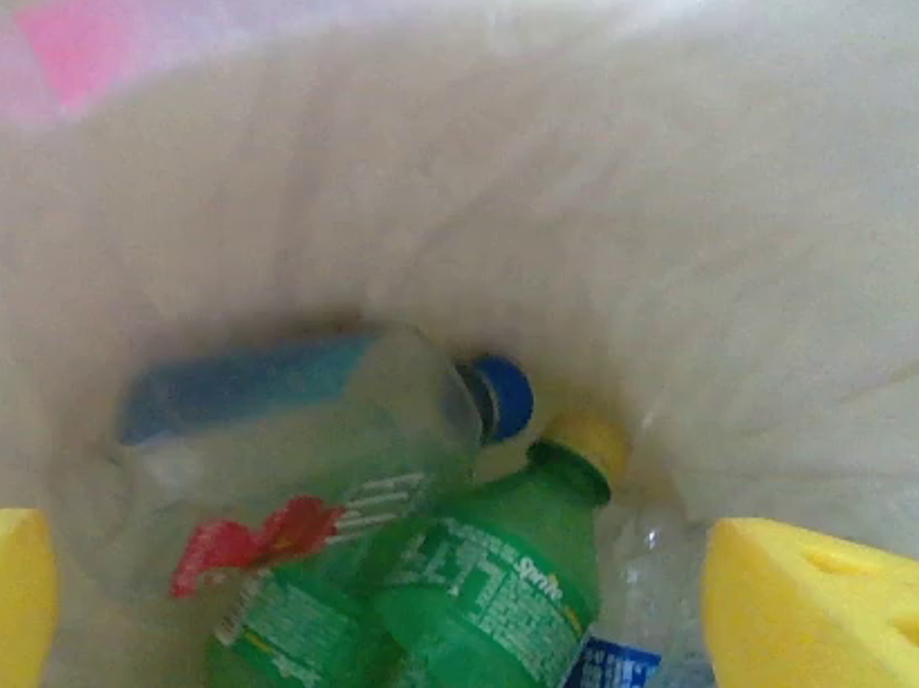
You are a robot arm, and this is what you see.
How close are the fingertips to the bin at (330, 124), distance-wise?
12.9 centimetres from the fingertips.
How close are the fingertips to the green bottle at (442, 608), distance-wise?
18.5 centimetres from the fingertips.
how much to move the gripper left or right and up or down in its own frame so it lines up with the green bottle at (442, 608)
Go 1.8 centimetres right and 14.0 centimetres down.
